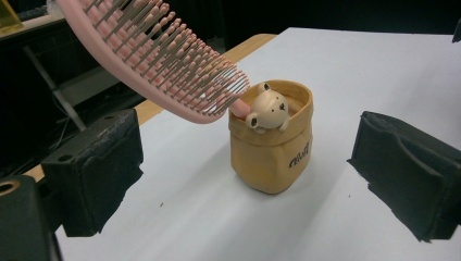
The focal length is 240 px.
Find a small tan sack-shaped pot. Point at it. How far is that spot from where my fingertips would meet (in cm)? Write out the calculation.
Where the fingertips would meet: at (251, 134), depth ≈ 11.2 cm
Small tan sack-shaped pot: at (270, 154), depth ≈ 19.3 cm
Forward = object depth − fingertip depth = 19.3 − 11.2 = 8.1 cm
Right of the fingertips ≈ 2.2 cm
Down from the fingertips ≈ 1.8 cm
Total distance = √(forward² + right² + down²) = √(8.1² + 2.2² + 1.8²) = 8.6 cm
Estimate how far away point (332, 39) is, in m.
0.49
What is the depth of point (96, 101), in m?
1.86
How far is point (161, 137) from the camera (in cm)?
32.4
